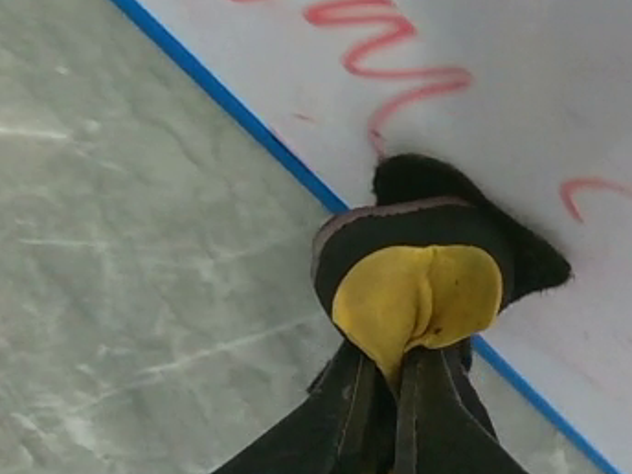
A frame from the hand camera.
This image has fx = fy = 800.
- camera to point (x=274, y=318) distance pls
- Its depth is about 19.0 cm.
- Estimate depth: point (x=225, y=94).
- Close to 16.1 cm.
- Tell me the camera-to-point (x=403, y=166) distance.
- I'd say 14.4 cm.
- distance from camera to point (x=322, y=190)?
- It's 17.2 cm away.
